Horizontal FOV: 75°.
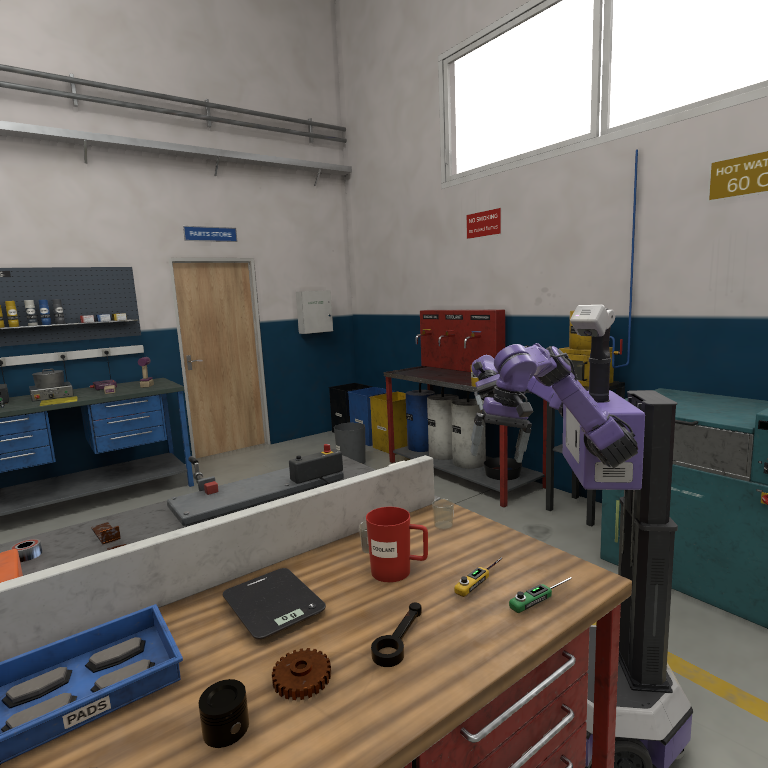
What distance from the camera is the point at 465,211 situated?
170.18 inches

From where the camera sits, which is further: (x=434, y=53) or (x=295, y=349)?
(x=295, y=349)

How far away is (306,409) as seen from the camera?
18.921 ft

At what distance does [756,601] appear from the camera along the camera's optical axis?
229.7 cm

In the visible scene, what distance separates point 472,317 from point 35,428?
3.48 m

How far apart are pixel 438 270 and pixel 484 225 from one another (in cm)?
67.0

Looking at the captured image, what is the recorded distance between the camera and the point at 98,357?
445.2 cm

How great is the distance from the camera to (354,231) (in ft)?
18.73

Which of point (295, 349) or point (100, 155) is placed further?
point (295, 349)

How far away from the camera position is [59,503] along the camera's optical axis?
4.16 meters

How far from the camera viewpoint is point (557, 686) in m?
1.06

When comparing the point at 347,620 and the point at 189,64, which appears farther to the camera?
the point at 189,64

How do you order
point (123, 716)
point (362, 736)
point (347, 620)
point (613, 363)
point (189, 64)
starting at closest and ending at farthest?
1. point (362, 736)
2. point (123, 716)
3. point (347, 620)
4. point (613, 363)
5. point (189, 64)

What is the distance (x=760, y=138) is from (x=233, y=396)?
15.436 ft

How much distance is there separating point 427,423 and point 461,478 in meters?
0.62

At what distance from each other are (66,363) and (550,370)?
4374 millimetres

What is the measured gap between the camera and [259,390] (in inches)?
215.77

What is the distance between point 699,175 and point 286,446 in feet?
14.13

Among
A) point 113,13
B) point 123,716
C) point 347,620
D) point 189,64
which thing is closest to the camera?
point 123,716

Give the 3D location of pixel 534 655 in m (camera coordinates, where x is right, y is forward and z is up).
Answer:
(0.291, 0.963, -0.525)

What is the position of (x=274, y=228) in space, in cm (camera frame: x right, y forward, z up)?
(-116.2, 528.6, 165.0)

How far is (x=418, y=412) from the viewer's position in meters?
4.60

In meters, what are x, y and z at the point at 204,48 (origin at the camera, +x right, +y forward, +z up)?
(-1.686, 4.677, 3.151)
